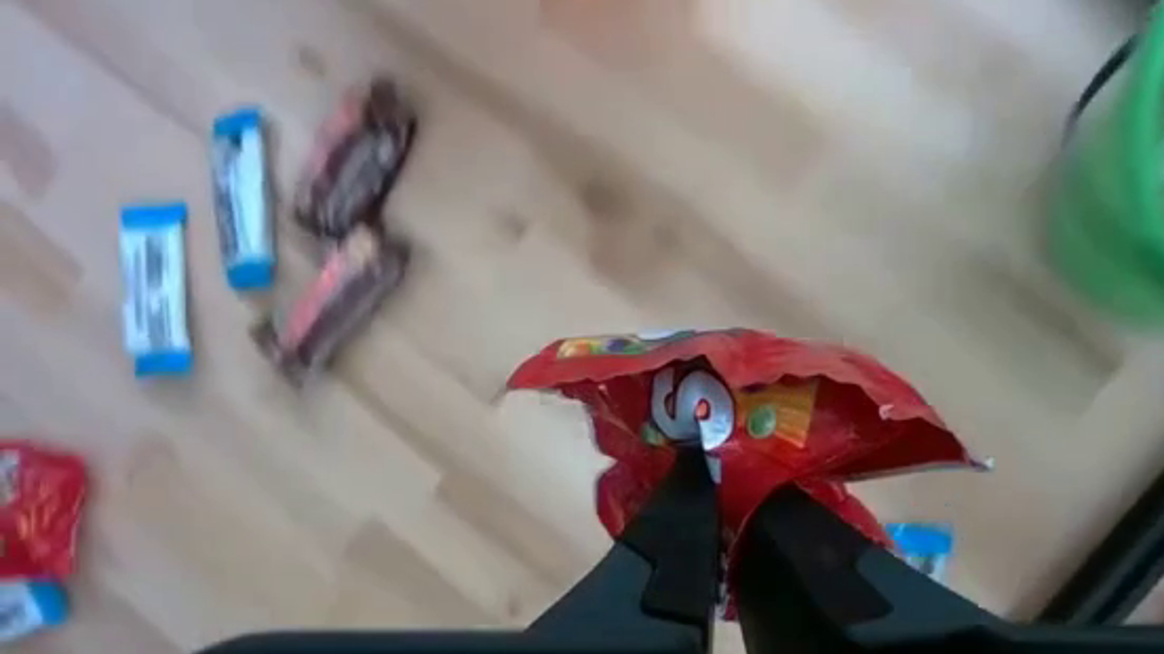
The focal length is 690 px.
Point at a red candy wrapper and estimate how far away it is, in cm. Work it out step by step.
Position in the image: (45, 475)
Edges: (44, 448), (44, 579)
Span in pixels = 579 - 448 = 131 px
Actual span ≈ 7.1 cm
Depth = focal length · actual span / span in pixels = 690 · 7.1 / 131 = 37.4 cm
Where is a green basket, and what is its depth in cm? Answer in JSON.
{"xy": [1127, 254], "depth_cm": 22.4}
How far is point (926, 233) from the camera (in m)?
0.338
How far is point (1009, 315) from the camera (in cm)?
33.4
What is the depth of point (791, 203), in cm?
34.4
